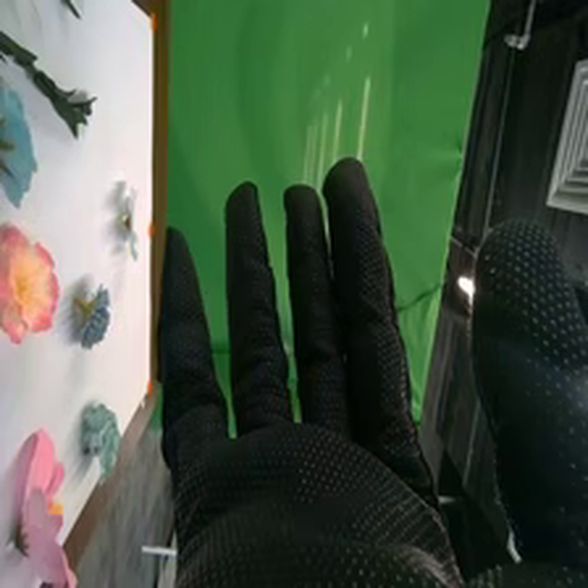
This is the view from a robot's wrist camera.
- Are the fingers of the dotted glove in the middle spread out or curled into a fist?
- They are extended and slightly spread, not curled into a fist.
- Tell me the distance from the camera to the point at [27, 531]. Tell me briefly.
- Approximately 22.0 cm.
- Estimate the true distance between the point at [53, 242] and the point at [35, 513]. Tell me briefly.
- Approximately 11.7 cm.
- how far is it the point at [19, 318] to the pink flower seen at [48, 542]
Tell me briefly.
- 9.8 cm or so.
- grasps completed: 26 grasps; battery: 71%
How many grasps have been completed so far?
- 26 grasps
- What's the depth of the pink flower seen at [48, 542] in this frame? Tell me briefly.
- 21.8 cm or so.
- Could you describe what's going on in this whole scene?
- A black robotic-looking or gloved hand covered in small pale dots reaches up through the middle of the view, in front of a bright green backdrop. On the left is a white surface with scattered artificial-looking flowers in pink, coral and blue, and on the right is a dark area with a pale vent-like panel.
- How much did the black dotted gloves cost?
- I can't tell from the photo.
